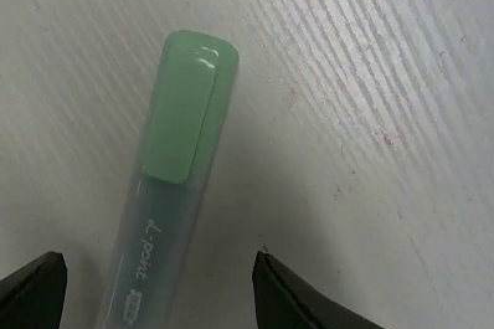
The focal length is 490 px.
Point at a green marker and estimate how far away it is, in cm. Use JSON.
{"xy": [196, 72], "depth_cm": 14.3}
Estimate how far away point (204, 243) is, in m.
0.170
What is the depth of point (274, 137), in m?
0.158
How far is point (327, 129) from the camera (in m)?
0.155
